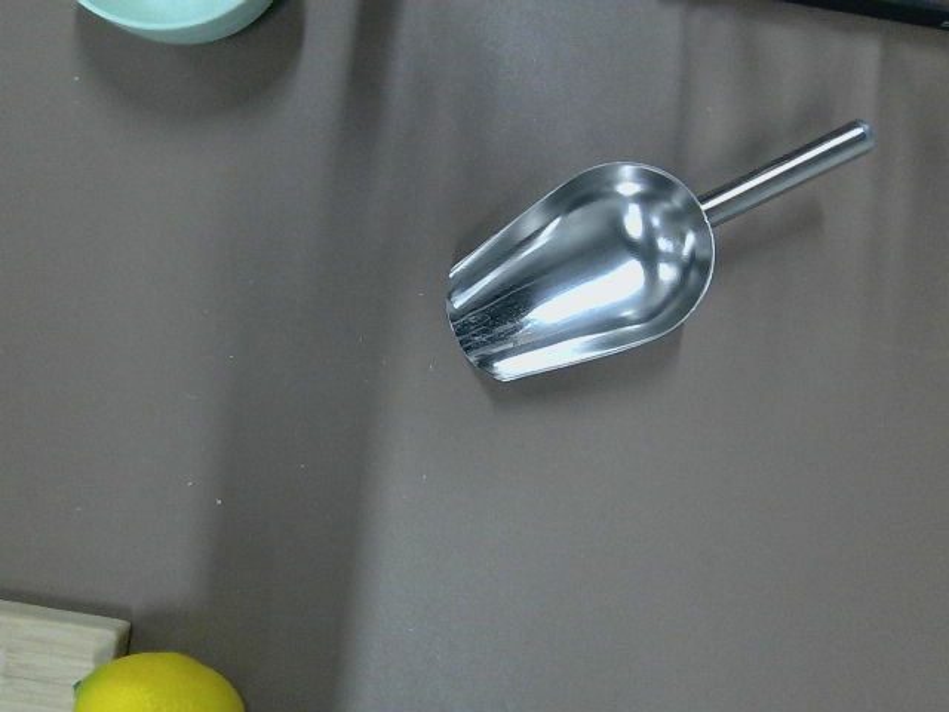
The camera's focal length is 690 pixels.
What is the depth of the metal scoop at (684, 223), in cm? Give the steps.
True span ~ 24.2 cm
Endpoints: (456, 337), (871, 130)
Span in pixels = sqrt((871 - 456)**2 + (337 - 130)**2) = 464 px
Distance = focal length * true span / span in pixels = 690 * 24.2 / 464 = 36.0 cm
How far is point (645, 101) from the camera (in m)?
0.409
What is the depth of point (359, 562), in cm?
39.3
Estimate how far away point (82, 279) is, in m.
0.398
